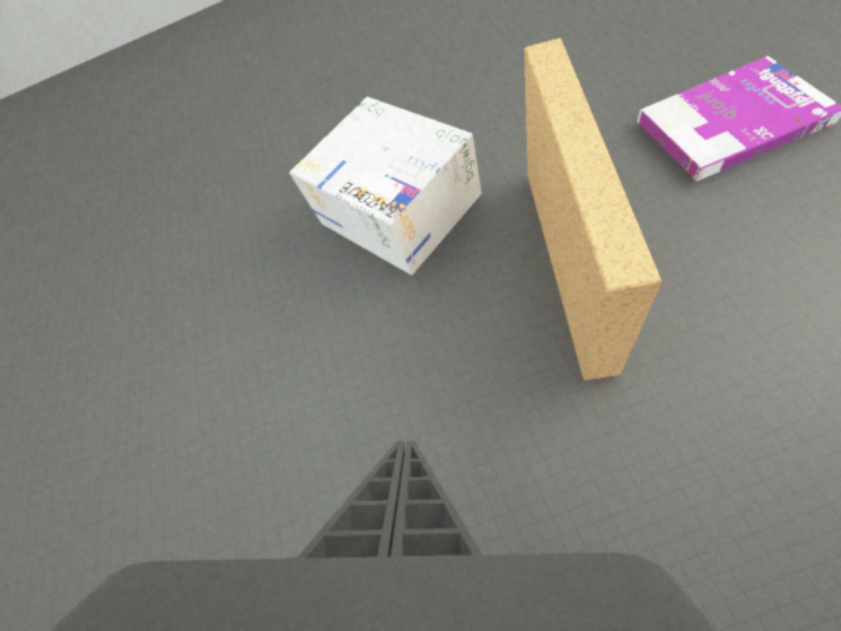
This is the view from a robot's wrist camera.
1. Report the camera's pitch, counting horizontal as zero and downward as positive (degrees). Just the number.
59
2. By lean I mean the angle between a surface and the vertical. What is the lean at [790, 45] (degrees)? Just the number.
90
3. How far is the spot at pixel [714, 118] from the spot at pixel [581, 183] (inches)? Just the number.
7
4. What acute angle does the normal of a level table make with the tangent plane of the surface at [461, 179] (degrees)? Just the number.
0
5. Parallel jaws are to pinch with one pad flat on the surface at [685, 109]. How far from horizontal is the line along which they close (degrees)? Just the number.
90
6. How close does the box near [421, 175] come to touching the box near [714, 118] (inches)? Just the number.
5
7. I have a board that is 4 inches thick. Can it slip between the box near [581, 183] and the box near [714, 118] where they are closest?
No.
